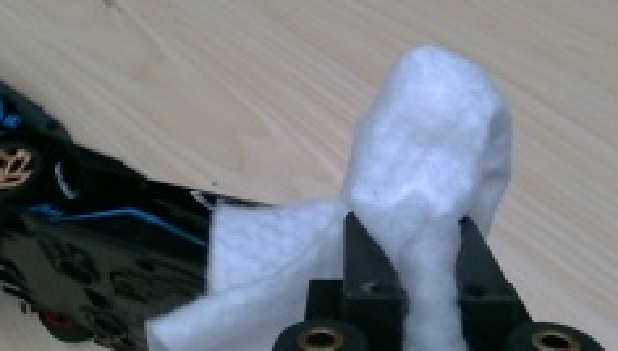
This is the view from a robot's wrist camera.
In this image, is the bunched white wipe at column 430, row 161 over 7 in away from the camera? nope
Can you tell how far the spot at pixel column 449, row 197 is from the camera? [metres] I'd estimate 0.094 m.
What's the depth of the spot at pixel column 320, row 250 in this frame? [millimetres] I'd estimate 100 mm.
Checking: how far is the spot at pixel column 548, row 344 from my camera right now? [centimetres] 6.7 cm or so.
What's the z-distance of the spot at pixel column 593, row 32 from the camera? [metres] It's 0.304 m away.
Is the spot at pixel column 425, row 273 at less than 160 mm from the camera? yep
